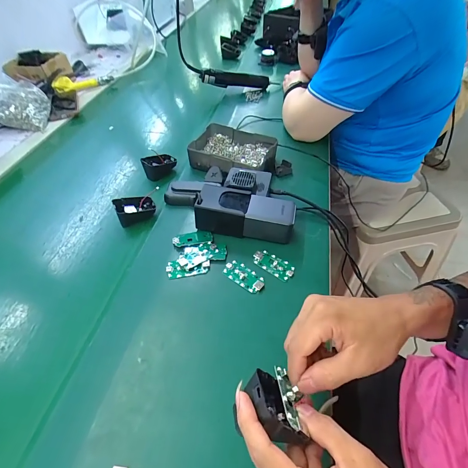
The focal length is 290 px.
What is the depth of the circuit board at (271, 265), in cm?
43.6
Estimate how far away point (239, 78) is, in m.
0.80
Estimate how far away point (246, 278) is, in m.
0.42
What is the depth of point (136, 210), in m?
0.49
